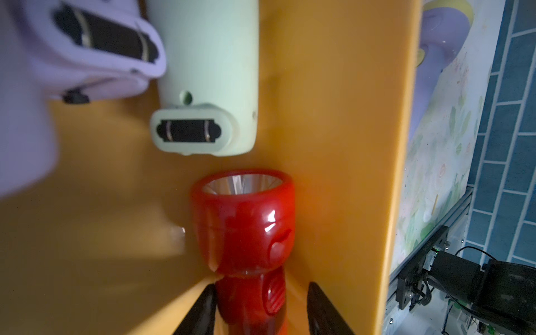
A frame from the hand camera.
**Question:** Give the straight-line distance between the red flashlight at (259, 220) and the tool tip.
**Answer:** 2 in

